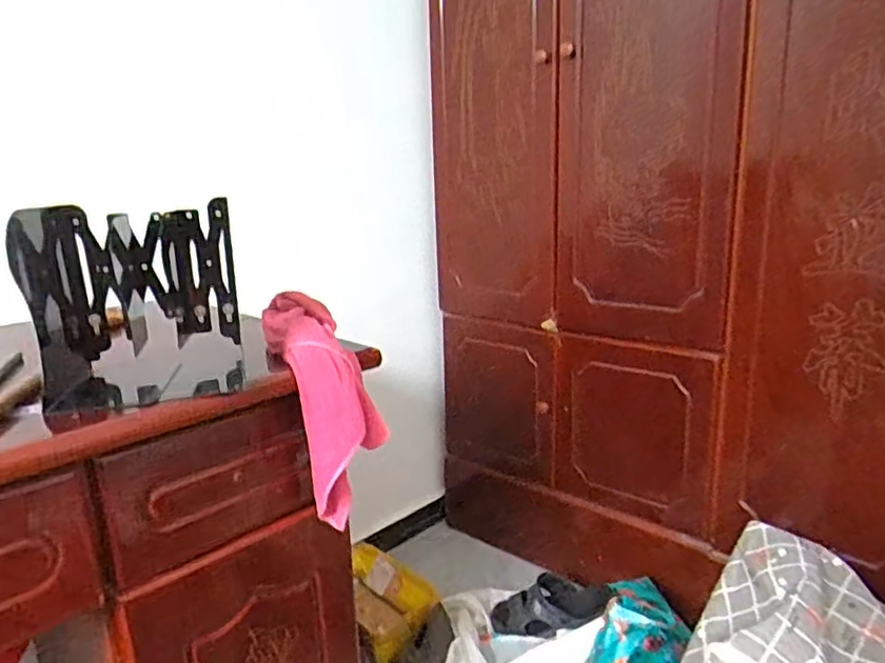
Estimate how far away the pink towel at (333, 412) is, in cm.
75.5
